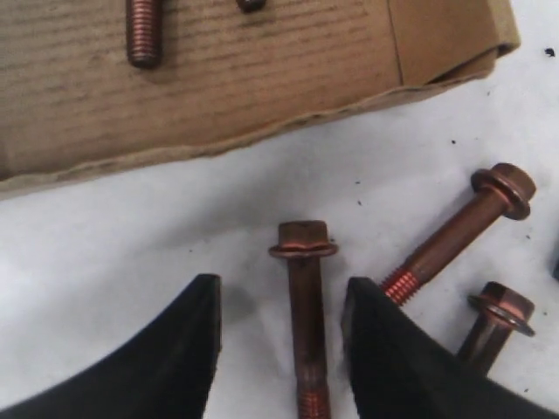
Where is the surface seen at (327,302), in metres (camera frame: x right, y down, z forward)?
(0.015, 0.036, 0.138)

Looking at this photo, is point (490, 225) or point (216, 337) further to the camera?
point (490, 225)

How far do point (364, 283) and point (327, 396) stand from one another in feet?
0.139

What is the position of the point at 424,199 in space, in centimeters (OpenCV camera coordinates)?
(4.9, 0.3, 14.6)

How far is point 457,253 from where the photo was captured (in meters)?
0.133

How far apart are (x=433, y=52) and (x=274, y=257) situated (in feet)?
0.250

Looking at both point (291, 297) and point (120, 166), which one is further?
point (291, 297)

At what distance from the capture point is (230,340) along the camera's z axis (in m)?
0.132

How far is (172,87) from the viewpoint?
0.132m

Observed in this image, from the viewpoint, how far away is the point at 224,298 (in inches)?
5.23

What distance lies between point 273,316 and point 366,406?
0.045 m

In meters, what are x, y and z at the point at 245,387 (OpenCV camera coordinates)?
(-0.010, 0.060, 0.132)

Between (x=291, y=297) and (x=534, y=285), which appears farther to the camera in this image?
(x=534, y=285)

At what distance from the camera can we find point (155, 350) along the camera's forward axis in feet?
0.255

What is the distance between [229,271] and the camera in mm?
134

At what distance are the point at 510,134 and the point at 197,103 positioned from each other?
108 millimetres

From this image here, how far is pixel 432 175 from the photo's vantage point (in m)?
0.147

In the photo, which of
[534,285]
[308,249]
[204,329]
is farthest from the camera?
[534,285]

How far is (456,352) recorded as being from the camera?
14.3 cm

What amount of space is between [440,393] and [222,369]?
81mm

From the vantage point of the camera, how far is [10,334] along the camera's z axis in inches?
4.83

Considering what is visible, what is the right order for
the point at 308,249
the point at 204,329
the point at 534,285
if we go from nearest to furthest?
1. the point at 204,329
2. the point at 308,249
3. the point at 534,285

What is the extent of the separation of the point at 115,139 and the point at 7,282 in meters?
0.050
